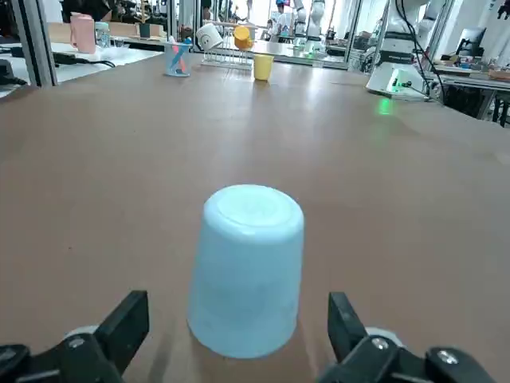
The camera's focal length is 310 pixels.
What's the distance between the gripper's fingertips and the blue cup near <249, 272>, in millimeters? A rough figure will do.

14

